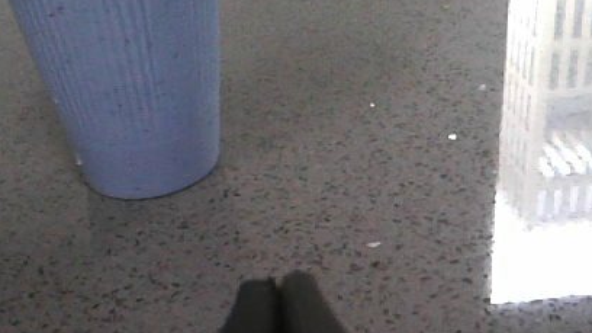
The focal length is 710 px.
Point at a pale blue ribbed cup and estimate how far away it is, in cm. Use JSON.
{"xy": [109, 35], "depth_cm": 23.2}
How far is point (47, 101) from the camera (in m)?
0.365
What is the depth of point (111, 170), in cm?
26.6
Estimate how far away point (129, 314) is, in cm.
21.7
